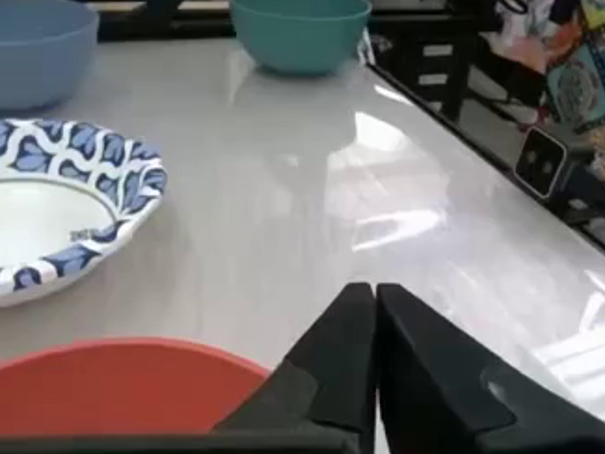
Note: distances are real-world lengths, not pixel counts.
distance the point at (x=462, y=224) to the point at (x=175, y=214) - 20.6 cm
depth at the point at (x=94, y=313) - 32.8 cm
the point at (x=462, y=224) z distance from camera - 44.1 cm
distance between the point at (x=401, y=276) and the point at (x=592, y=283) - 13.0 cm
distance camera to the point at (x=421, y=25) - 85.1 cm
